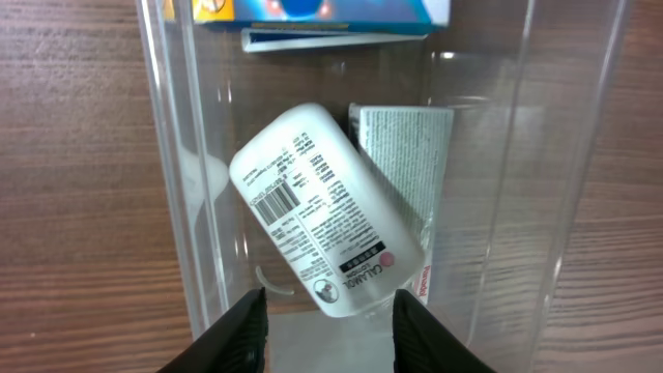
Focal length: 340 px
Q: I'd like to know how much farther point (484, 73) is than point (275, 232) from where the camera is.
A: 41 mm
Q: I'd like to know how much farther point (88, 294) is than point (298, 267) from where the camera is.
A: 36 mm
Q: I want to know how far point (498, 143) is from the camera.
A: 217 mm
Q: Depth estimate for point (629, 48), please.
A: 212 mm
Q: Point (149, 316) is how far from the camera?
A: 208 mm
